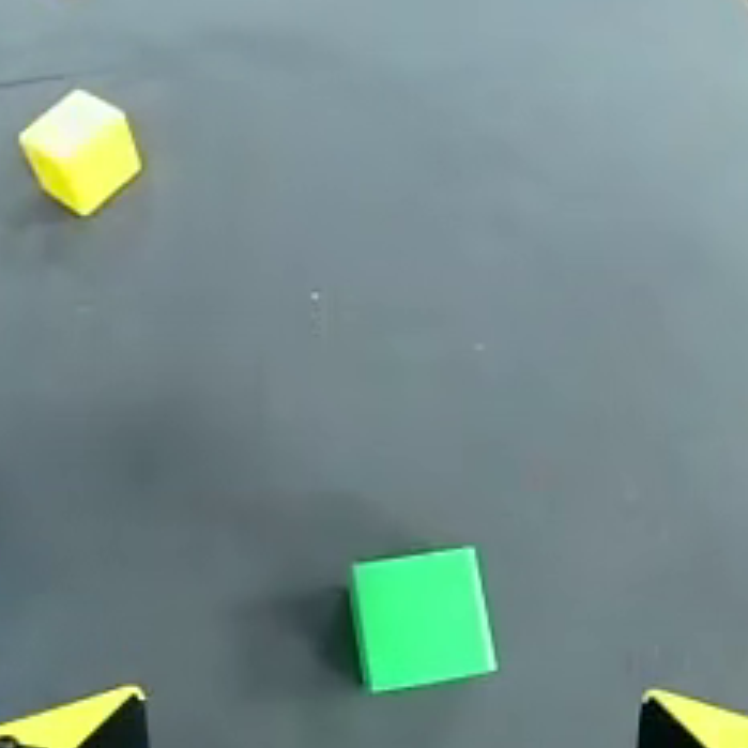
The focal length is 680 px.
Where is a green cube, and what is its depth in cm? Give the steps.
Pixel: (418, 614)
Endpoints: (358, 630), (481, 609)
Size in pixels = √((481 − 358)² + (630 − 609)²) = 125 px
Actual size ≈ 2.9 cm
Distance from the camera = focal length × actual size ÷ size in pixels = 680 × 2.9 ÷ 125 = 15.8 cm
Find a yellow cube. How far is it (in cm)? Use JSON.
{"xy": [78, 142], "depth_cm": 19.6}
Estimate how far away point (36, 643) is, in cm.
17.1
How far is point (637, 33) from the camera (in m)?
0.28
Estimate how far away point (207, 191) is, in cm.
22.7
